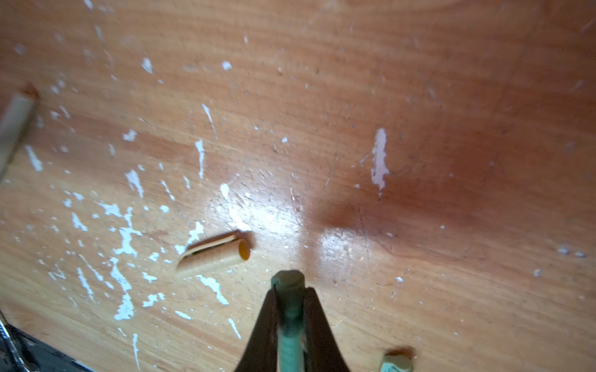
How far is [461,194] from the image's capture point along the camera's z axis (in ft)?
0.33

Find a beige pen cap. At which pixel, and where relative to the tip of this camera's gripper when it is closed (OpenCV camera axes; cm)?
(214, 256), offset (-4.8, -0.5, 3.9)

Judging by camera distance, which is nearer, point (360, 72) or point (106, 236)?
point (360, 72)

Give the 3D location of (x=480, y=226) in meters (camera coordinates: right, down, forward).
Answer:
(0.093, 0.021, 0.102)

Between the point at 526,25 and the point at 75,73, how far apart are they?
0.24 m

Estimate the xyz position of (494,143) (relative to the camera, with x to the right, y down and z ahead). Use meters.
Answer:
(0.090, -0.015, 0.092)

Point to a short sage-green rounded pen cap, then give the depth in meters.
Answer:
[288,279], 0.087 meters

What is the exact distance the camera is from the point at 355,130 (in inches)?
4.09

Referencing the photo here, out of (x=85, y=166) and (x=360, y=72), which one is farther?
(x=85, y=166)

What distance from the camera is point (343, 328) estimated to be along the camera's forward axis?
138 mm

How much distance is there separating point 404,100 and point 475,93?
28mm

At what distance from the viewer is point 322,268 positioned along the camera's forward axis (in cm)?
13.0

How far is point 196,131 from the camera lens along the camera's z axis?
0.12 meters

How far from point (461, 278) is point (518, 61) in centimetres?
9.8

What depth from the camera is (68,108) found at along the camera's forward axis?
143 millimetres

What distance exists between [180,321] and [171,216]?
9.4 cm

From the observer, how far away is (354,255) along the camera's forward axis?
0.12 meters

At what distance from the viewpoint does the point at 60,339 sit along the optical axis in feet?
0.78

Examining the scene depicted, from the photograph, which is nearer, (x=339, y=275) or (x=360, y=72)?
(x=360, y=72)
